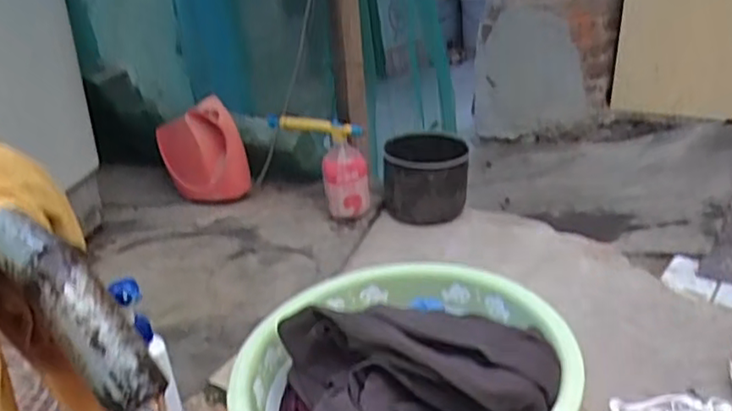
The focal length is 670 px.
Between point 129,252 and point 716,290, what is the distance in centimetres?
113.1

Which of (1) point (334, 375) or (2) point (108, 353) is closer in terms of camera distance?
(2) point (108, 353)

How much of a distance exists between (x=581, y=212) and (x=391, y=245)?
0.716 m

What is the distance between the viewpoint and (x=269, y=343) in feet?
2.418

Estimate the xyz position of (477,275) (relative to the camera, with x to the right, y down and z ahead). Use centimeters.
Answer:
(13.5, 8.4, 81.1)

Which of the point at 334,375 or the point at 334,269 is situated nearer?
the point at 334,375

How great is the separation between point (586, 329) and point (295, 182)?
0.726m

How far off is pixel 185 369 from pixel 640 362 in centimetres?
69.6

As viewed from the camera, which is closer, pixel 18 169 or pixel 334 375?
pixel 18 169

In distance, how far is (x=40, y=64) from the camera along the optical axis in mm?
1191

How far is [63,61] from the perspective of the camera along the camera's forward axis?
1.270 m

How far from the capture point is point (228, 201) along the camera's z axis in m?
1.459

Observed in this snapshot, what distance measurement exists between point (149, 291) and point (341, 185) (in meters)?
0.429

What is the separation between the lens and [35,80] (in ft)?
3.909

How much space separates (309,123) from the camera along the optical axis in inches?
51.51

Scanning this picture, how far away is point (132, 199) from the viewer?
1534 millimetres

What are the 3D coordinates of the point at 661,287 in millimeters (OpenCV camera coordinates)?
(556, 154, 1266)

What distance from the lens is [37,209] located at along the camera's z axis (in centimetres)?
33.6

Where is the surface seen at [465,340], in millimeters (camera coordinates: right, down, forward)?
(99, 135, 672)

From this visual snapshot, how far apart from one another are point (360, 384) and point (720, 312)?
2.762 feet

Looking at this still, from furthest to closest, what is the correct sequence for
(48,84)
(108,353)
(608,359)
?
(48,84), (608,359), (108,353)

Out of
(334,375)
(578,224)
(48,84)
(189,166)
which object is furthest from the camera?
(578,224)

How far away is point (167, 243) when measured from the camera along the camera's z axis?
52.57 inches
